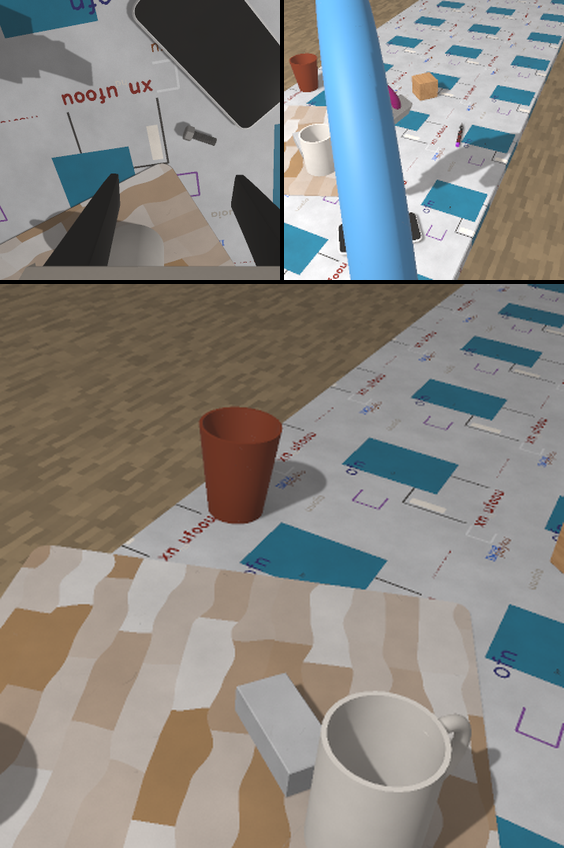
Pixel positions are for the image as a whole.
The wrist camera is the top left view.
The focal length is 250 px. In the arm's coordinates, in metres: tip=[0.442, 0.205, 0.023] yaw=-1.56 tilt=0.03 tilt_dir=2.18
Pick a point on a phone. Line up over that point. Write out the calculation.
Phone: at (222, 51)
Where the gripper would land: (170, 113)
Offset right in the image ≈ 0.040 m
Offset up in the image ≈ 0.055 m
Image right, in the arm's axes = (cos(yaw), sin(yaw)) = (cos(-1.56), sin(-1.56)) = (0.011, -1.000)
Image up, in the arm's axes = (-sin(yaw), cos(yaw)) = (1.000, 0.011)
Move = offset right × image right + offset up × image up = 0.040 × (0.011, -1.000) + 0.055 × (1.000, 0.011) = (0.055, -0.039) m
Goal = tip + move = (0.442, 0.205) + (0.055, -0.039) = (0.497, 0.166) m
Length of the move = √(0.055² + (-0.039)²) = 0.067 m
Lined up before the move (within 0.02 m)? 0.067 ≥ 0.02, so no
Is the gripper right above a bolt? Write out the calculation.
Bolt: at (198, 135)
Where the gripper would land: (170, 113)
Offset right in the image ≈ 0.026 m
Offset up in the image ≈ -0.017 m
Image right, in the arm's axes = (cos(yaw), sin(yaw)) = (cos(-1.56), sin(-1.56)) = (0.011, -1.000)
Image up, in the arm's axes = (-sin(yaw), cos(yaw)) = (1.000, 0.011)
Move = offset right × image right + offset up × image up = 0.026 × (0.011, -1.000) + (-0.017) × (1.000, 0.011) = (-0.017, -0.026) m
Goal = tip + move = (0.442, 0.205) + (-0.017, -0.026) = (0.425, 0.179) m
Length of the move = √((-0.017)² + (-0.026)²) = 0.031 m
Lined up (within 0.02 m)? 0.031 ≥ 0.02, so no
